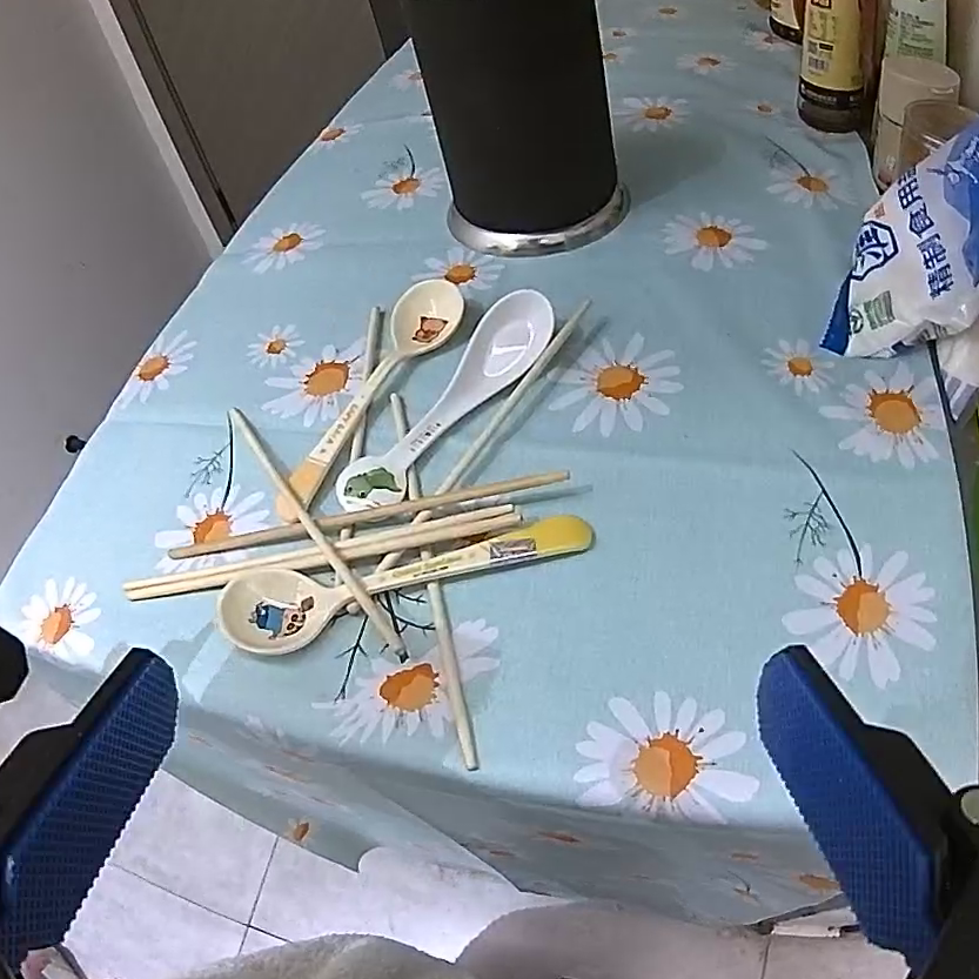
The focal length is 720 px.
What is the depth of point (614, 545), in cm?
28.5
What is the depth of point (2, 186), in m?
1.264
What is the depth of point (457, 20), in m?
0.319
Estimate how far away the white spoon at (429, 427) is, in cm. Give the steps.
Real size ≈ 13.9 cm
Edge pixels: (355, 510), (546, 297)
Apparent size = sqrt((546 - 355)^2 + (510 - 297)^2) = 286 px
Distance from the camera = focal length * real size / apparent size = 720 * 13.9 / 286 = 35.0 cm
